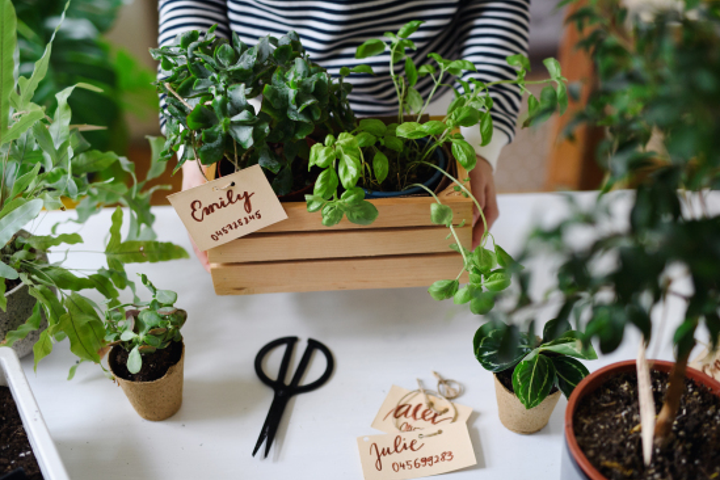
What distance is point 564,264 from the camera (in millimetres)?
427

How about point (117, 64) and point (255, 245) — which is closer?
point (255, 245)

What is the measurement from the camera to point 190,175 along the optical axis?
1031mm

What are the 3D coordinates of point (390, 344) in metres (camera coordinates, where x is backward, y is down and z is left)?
(-0.99, 0.18, -0.05)

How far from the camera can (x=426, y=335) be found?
1.00 metres

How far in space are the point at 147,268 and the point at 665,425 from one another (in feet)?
3.06

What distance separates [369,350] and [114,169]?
172 cm

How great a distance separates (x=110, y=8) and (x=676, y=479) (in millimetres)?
2345

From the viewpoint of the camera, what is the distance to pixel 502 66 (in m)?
1.21

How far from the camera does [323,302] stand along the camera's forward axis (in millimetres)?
1073

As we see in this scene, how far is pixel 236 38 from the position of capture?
0.79m

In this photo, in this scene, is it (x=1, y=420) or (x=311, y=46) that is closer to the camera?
(x=1, y=420)

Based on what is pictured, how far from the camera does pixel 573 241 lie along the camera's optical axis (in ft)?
1.46

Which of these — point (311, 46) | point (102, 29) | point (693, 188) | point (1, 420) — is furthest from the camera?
point (102, 29)

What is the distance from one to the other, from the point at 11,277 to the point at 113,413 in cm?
26

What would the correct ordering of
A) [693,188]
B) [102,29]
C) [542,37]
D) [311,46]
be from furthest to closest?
[542,37], [102,29], [311,46], [693,188]

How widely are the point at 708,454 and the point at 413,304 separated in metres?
0.54

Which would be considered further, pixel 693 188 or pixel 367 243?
pixel 367 243

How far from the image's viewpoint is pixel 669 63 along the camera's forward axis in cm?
39

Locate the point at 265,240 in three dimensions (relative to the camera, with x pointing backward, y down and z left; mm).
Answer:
(-871, 1, 143)

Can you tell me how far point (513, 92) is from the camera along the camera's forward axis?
1.16m

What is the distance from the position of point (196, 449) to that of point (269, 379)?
149 mm

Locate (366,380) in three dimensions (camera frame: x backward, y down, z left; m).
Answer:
(-0.92, 0.23, -0.01)
